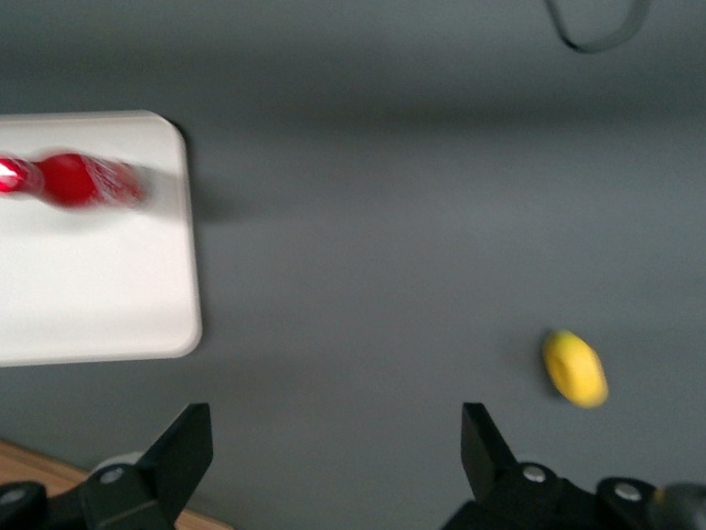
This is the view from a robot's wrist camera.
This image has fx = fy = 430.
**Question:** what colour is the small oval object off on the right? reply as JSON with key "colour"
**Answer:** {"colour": "yellow"}

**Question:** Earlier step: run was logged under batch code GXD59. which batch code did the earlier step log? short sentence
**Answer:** The batch code was GXD59.

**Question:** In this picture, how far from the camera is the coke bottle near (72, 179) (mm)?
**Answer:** 338

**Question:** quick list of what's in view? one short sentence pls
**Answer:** A red bottle on a white tray, a lemon-like object, a dark cable, a bit of wood and the black gripper fingers on a grey surface.

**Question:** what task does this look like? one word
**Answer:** Pick-and-place

